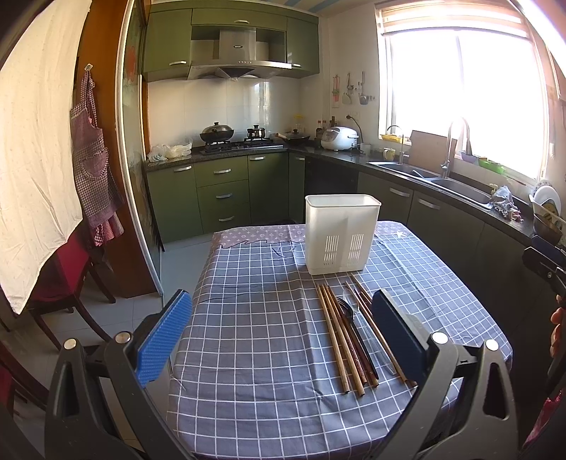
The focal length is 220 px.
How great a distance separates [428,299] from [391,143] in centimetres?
156.8

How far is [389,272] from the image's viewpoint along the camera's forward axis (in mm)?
449

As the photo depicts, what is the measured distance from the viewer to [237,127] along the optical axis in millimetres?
2120

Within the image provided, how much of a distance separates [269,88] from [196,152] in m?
1.132

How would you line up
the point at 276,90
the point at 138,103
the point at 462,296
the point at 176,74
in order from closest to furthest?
the point at 462,296
the point at 138,103
the point at 176,74
the point at 276,90

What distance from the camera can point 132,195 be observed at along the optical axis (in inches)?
39.32

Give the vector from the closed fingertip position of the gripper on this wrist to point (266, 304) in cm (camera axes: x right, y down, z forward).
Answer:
(-2.7, 9.9, 25.4)

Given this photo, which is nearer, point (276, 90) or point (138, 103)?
point (138, 103)

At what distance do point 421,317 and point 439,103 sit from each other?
1608 millimetres

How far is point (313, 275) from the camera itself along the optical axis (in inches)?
17.99

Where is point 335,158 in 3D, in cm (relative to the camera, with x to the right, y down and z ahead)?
(37.0, -50.2, 139.7)

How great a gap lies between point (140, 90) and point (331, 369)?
214.0cm

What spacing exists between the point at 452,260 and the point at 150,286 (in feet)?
5.899

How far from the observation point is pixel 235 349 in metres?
0.294

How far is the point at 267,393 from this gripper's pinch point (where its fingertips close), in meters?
0.206

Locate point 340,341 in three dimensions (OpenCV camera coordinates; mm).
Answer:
(94, 174, 305)

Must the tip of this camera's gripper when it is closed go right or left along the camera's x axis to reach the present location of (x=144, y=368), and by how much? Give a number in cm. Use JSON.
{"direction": "left", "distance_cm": 5.2}

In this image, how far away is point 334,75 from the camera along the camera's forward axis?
1789 millimetres

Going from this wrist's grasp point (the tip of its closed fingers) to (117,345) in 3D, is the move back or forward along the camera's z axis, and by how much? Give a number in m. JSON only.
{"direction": "back", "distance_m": 0.072}

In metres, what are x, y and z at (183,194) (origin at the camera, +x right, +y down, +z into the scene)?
(-0.821, -0.314, 1.681)

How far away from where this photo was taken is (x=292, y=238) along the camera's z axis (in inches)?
23.48

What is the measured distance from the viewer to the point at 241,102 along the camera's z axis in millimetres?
2018

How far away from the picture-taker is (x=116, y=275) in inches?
46.04

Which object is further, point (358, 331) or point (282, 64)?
point (282, 64)

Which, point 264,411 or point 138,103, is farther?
point 138,103

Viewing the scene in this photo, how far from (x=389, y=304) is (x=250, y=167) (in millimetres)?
1891

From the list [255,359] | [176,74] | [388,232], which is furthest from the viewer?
[176,74]
